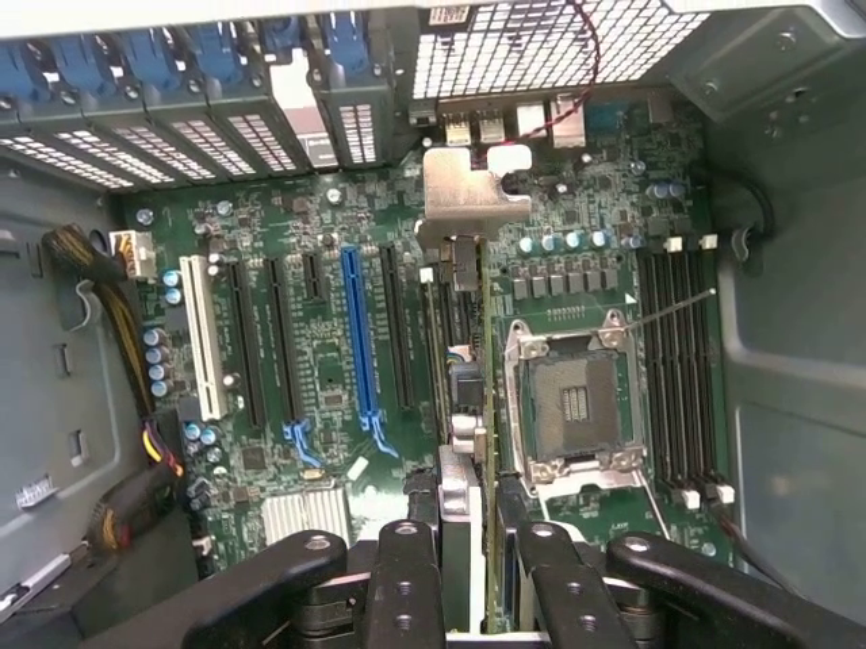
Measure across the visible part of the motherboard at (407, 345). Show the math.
Physical size ≈ 31.7 cm
Endpoints: (148, 360), (718, 329)
Size in pixels = √((718 - 148)² + (360 - 329)²) = 571 px
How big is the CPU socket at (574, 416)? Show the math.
Physical size ≈ 8.7 cm
Endpoints: (566, 332), (582, 488)
Size in pixels = √((582 - 566)² + (488 - 332)²) = 157 px
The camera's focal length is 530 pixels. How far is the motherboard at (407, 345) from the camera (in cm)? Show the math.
Depth = focal length · physical size / size in pixels = 530 · 31.7 / 571 = 29.4 cm
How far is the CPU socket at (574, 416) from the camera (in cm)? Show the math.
Depth = focal length · physical size / size in pixels = 530 · 8.7 / 157 = 29.4 cm
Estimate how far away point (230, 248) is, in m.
0.283
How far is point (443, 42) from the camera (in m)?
0.198
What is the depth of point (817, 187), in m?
0.232
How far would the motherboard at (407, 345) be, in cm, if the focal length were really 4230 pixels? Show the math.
Depth = focal length · physical size / size in pixels = 4230 · 31.7 / 571 = 234.8 cm
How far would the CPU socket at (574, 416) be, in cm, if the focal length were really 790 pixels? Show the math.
Depth = focal length · physical size / size in pixels = 790 · 8.7 / 157 = 43.8 cm
